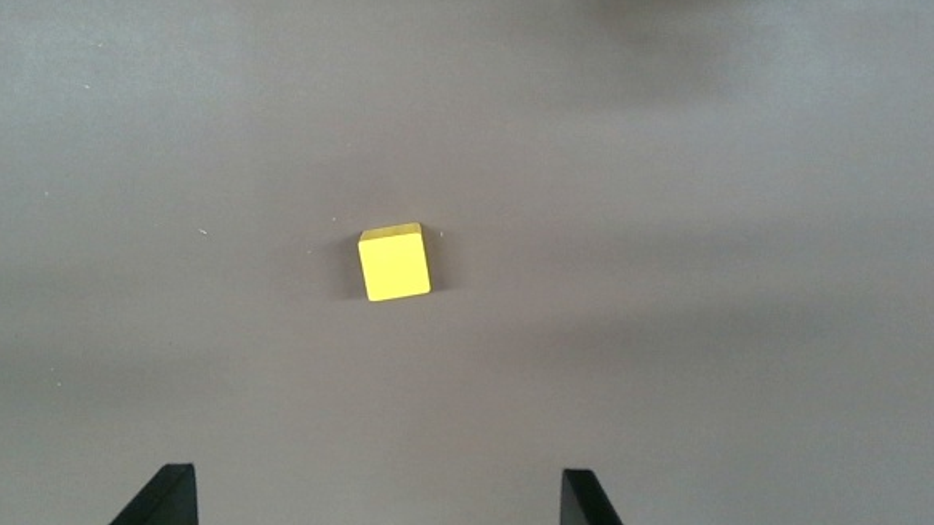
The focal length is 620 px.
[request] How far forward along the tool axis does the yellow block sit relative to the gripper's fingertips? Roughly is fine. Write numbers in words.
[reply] thirteen inches
